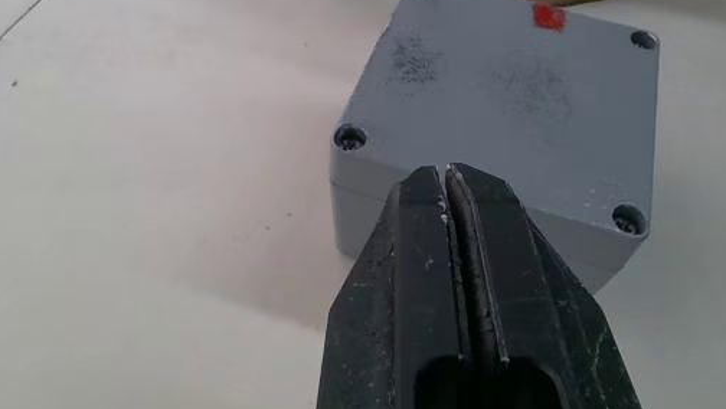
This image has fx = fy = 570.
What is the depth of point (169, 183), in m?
0.17
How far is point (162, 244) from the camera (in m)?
0.16
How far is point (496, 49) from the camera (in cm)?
14.6
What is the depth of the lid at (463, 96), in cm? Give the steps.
True size ≈ 7.1 cm
Endpoints: (359, 82), (655, 123)
Apparent size = sqrt((655 - 359)^2 + (123 - 82)^2) = 299 px
Depth = focal length * true size / apparent size = 570 * 7.1 / 299 = 13.5 cm
